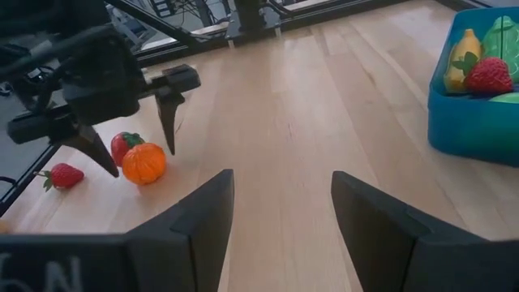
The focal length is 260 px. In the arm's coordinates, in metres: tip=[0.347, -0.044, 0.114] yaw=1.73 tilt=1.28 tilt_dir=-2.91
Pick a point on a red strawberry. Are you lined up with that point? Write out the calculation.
Red strawberry: pixel (488, 75)
Where the gripper would land if it went straight down: below the image
Offset right in the image ≈ 0.194 m
Offset up in the image ≈ 0.156 m
Image right, in the arm's axes = (cos(yaw), sin(yaw)) = (cos(1.73), sin(1.73)) = (-0.159, 0.987)
Image up, in the arm's axes = (-sin(yaw), cos(yaw)) = (-0.987, -0.159)
Move = offset right · image right + offset up · image up = 0.194 · (-0.159, 0.987) + 0.156 · (-0.987, -0.159) = (-0.185, 0.167) m
Target = tip + move = (0.347, -0.044) + (-0.185, 0.167) = (0.162, 0.123) m
Distance to move = √((-0.185)² + 0.167²) = 0.249 m
Lined up (within 0.02 m)? 0.249 ≥ 0.02, so no
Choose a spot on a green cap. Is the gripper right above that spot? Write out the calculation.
Green cap: pixel (124, 144)
Where the gripper would land if it went straight down: below the image
Offset right in the image ≈ -0.208 m
Offset up in the image ≈ 0.192 m
Image right, in the arm's axes = (cos(yaw), sin(yaw)) = (cos(1.73), sin(1.73)) = (-0.159, 0.987)
Image up, in the arm's axes = (-sin(yaw), cos(yaw)) = (-0.987, -0.159)
Move = offset right · image right + offset up · image up = -0.208 · (-0.159, 0.987) + 0.192 · (-0.987, -0.159) = (-0.156, -0.236) m
Target = tip + move = (0.347, -0.044) + (-0.156, -0.236) = (0.191, -0.280) m
Distance to move = √((-0.156)² + (-0.236)²) = 0.283 m
Lined up (within 0.02 m)? 0.283 ≥ 0.02, so no
